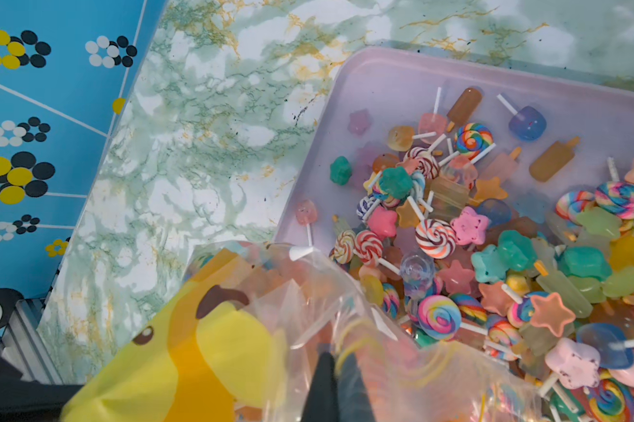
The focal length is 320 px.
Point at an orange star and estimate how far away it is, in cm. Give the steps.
Position in the image: (554, 316)
Opposite edges: (538, 327), (561, 299)
Span in pixels = sqrt((561 - 538)^2 + (327 - 299)^2) = 36 px
Real span ≈ 1.8 cm
Depth = focal length * real span / span in pixels = 320 * 1.8 / 36 = 16.0 cm
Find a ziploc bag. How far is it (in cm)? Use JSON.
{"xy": [196, 399], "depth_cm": 11.7}
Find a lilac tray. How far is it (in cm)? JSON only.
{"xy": [625, 125], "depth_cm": 21.1}
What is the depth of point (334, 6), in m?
0.336
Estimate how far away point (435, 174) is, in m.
0.252
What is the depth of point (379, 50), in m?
0.289
